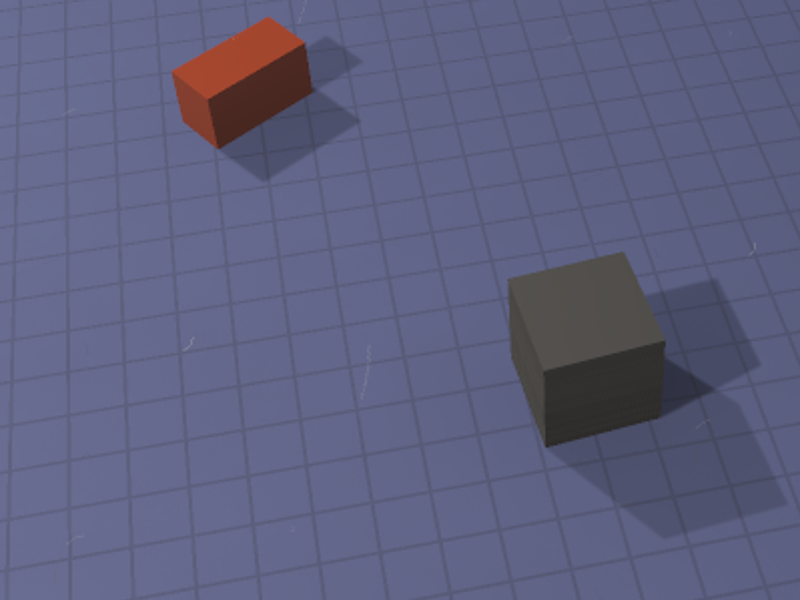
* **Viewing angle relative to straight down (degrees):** 42 deg
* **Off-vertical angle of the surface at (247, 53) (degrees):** 90 deg
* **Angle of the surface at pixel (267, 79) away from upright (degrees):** 1 deg
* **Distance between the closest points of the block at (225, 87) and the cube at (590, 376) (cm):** 12.5 cm
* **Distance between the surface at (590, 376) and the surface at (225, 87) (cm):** 16.0 cm
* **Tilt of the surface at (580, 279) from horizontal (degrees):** 0 deg
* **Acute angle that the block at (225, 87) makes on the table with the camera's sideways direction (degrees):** 41 deg
